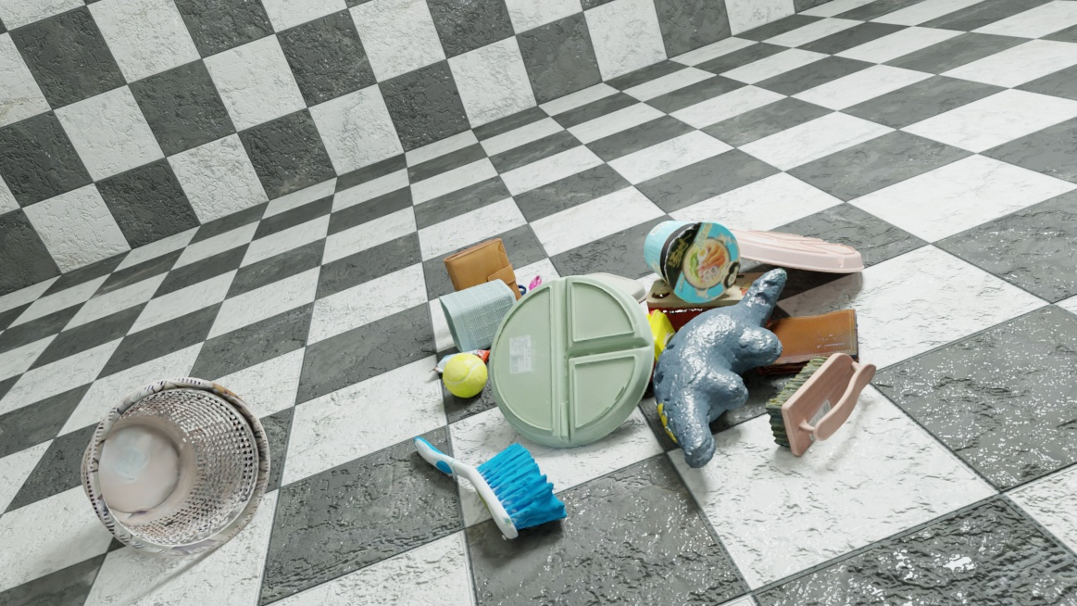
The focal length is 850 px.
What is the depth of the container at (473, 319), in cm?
139.9
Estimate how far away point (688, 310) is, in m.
1.163
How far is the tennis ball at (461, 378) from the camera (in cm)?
124.9
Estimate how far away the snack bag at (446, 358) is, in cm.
134.1
